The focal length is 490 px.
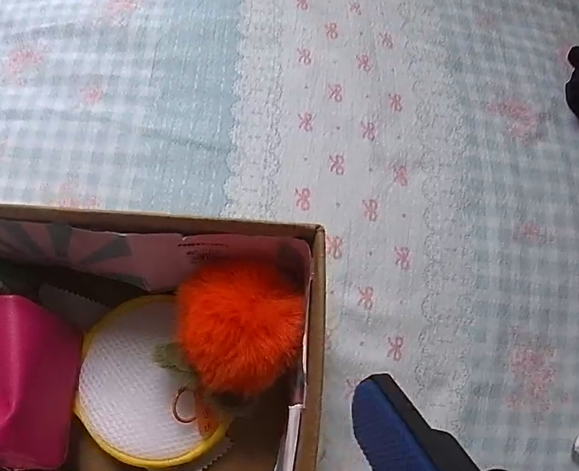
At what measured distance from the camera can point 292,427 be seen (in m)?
0.215

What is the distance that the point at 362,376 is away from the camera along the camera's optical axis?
30.3 cm

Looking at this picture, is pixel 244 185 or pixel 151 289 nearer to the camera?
pixel 151 289

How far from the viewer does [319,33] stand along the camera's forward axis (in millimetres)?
384

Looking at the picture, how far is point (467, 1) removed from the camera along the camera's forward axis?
1.324 feet

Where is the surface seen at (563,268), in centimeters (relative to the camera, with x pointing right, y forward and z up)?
(21.4, 32.9, -2.3)

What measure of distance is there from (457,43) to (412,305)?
0.757 ft

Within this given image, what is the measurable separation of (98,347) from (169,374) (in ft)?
0.168

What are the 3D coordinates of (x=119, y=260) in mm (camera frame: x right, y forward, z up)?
(-97, 266, -15)

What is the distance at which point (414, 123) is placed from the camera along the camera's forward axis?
0.362 metres

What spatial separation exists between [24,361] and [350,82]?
30.5 cm

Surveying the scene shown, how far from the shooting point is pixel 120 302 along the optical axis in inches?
12.17

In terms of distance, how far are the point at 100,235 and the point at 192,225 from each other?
0.168 feet

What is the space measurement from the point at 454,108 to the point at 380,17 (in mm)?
103

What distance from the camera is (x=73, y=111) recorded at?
1.176ft

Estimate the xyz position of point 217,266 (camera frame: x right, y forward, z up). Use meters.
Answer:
(-0.037, 0.250, -0.016)

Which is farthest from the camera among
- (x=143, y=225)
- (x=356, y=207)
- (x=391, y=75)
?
(x=391, y=75)

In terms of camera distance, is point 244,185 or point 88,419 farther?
point 244,185

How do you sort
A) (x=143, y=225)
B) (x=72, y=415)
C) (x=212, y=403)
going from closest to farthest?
(x=143, y=225)
(x=212, y=403)
(x=72, y=415)

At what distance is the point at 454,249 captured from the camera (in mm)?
332

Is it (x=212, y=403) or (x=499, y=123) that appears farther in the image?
(x=499, y=123)

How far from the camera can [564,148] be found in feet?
1.183

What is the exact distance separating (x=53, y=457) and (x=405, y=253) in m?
0.260
